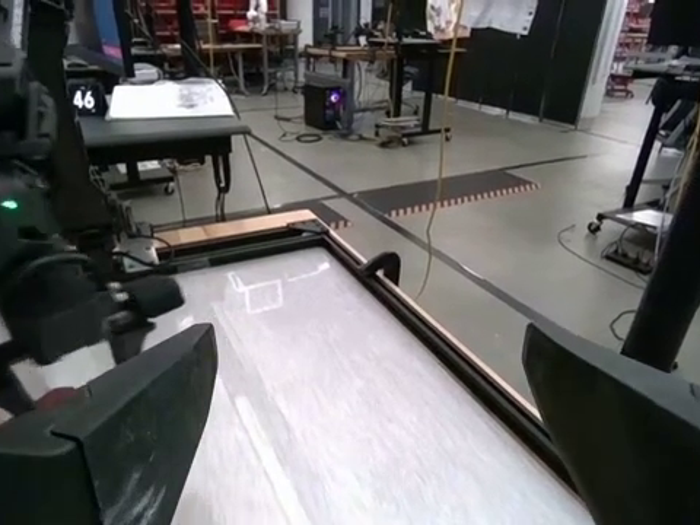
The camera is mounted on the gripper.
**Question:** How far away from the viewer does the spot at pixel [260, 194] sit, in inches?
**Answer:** 139.4

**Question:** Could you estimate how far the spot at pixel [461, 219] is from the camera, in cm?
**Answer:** 326.5

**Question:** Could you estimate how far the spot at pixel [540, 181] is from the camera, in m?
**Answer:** 4.040

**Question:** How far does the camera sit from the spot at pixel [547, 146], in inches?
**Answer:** 199.7

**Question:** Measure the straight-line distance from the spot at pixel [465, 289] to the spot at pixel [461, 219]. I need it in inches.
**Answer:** 36.6

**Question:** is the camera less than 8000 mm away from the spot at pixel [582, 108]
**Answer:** yes

